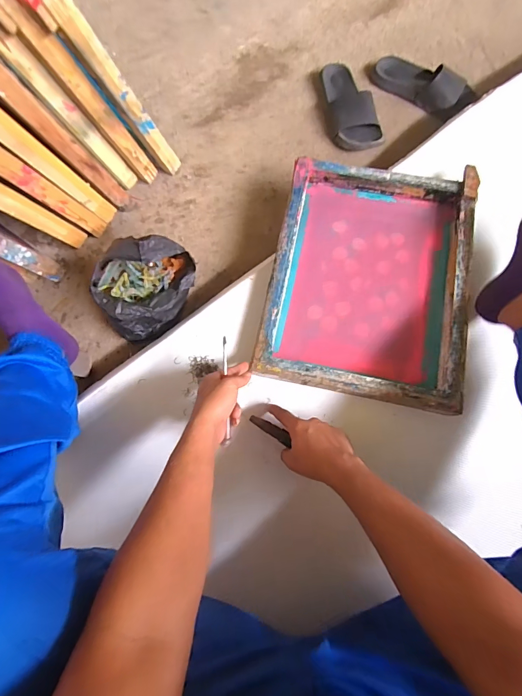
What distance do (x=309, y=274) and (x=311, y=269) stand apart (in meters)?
0.013

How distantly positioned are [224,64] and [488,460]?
1.111 m

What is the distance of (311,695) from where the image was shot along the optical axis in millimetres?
367

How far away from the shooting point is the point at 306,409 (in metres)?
0.632

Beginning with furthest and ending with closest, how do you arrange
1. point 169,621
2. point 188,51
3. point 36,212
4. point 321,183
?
point 188,51 > point 321,183 > point 36,212 > point 169,621

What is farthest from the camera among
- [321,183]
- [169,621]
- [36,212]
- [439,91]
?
[439,91]

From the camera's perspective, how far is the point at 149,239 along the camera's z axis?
1.967 feet

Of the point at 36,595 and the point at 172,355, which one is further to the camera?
the point at 172,355

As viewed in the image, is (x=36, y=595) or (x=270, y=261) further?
(x=270, y=261)

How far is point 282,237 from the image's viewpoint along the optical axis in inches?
27.06

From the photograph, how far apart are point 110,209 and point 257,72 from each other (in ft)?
1.797

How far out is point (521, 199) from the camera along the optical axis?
0.825m

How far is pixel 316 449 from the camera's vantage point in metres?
0.498

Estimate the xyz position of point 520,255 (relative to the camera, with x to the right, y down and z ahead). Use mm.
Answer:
(434, -155, 601)

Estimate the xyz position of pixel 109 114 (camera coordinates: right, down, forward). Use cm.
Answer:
(-27.6, -42.5, 65.6)

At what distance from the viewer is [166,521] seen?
37.3cm

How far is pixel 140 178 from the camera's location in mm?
823

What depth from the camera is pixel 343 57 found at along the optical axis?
936 millimetres

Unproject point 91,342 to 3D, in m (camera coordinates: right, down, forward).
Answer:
(-0.351, -0.011, 0.743)

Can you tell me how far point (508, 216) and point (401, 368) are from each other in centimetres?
49.0

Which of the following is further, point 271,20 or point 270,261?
point 271,20

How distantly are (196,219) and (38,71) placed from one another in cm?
35.9

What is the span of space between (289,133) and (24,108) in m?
0.578
